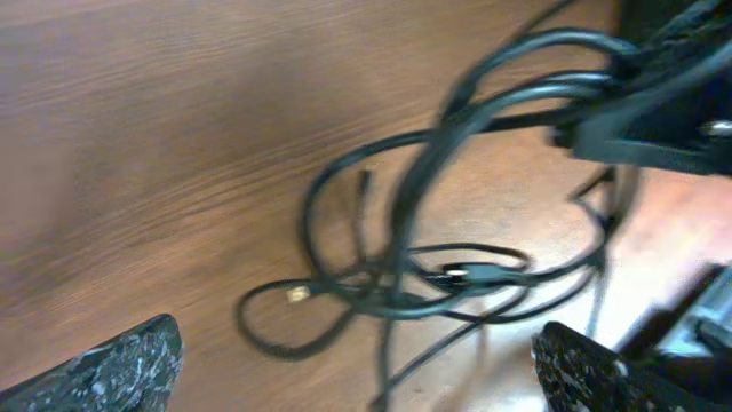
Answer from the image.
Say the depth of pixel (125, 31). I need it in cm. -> 39.2
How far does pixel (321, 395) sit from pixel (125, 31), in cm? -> 41.5
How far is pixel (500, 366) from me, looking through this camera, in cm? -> 33.4
